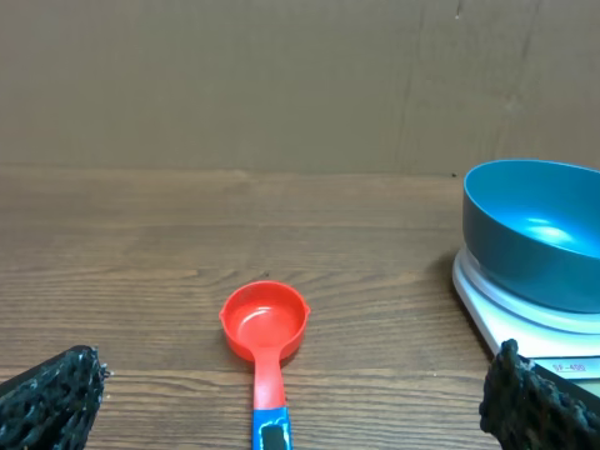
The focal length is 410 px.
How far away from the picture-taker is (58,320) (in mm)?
339

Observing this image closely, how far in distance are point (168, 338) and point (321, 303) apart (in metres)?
0.13

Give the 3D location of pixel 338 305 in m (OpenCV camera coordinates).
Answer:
(0.034, 0.072, 0.364)

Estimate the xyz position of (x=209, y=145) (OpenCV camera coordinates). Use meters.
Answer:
(-0.134, -0.117, 0.601)

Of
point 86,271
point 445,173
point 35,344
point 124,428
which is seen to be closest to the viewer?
point 124,428

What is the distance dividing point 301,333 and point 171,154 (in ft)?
1.34

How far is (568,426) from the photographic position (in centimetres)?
7.1

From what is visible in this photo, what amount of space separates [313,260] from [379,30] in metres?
0.32

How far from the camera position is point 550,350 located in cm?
29.4

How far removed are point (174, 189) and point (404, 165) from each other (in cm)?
34.0

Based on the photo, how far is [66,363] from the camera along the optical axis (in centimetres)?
8.3

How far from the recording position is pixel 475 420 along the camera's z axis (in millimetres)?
269

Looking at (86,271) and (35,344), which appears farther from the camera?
(86,271)

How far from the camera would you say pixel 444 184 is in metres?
0.59

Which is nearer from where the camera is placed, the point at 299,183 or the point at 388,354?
the point at 388,354

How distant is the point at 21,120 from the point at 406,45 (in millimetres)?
549

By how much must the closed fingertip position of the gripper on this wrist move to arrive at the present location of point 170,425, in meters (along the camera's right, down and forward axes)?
(-0.083, 0.096, 0.167)

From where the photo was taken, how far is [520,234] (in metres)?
0.28

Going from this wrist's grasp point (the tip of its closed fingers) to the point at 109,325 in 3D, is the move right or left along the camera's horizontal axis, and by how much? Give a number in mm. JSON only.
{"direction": "left", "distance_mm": 157}

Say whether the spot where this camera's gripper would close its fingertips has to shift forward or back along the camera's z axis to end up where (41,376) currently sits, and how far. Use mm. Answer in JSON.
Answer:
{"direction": "back", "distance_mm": 20}

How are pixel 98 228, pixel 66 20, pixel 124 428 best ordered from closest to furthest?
pixel 124 428
pixel 98 228
pixel 66 20

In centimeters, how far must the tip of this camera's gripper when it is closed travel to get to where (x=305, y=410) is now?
20.1

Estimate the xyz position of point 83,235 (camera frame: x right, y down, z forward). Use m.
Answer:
(-0.242, 0.012, 0.451)

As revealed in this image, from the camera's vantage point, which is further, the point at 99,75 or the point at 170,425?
the point at 99,75

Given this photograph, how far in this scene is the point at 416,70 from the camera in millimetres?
548

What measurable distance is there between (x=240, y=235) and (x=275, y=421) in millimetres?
245

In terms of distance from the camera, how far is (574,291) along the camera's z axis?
0.28m
